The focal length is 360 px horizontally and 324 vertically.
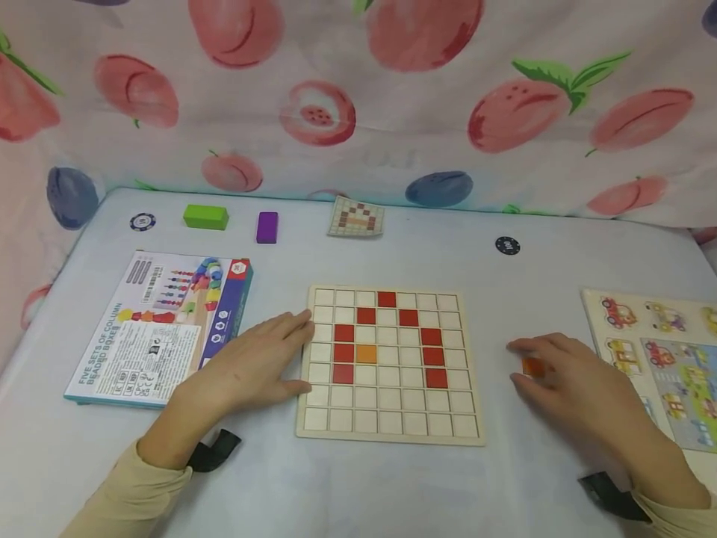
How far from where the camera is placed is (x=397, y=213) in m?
0.619

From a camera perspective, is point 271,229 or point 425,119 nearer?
point 425,119

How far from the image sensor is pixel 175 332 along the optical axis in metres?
0.433

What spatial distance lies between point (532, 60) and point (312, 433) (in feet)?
1.657

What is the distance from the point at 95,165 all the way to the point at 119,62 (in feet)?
0.665

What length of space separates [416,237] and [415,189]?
0.086 meters

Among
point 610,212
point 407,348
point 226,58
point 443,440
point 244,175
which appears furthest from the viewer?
point 610,212

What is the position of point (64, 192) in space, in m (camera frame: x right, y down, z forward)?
(-0.430, -0.125, 0.495)

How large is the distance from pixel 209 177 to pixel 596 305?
0.621m

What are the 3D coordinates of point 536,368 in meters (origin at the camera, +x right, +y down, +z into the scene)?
(0.230, 0.143, 0.483)

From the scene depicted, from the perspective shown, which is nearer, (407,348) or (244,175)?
(407,348)

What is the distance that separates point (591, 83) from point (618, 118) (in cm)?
8.9

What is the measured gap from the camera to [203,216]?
54.4 centimetres

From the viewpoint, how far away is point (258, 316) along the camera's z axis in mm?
488

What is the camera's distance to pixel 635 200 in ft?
1.966

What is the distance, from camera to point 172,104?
427mm

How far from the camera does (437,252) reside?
0.583m

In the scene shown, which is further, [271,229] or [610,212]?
[610,212]

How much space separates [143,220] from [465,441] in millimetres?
584

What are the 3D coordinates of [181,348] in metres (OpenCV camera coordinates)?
(-0.216, 0.108, 0.423)

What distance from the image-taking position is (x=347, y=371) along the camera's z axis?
45.6 cm

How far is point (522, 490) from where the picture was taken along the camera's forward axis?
407 millimetres

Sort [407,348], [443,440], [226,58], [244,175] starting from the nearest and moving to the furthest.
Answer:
1. [226,58]
2. [443,440]
3. [407,348]
4. [244,175]
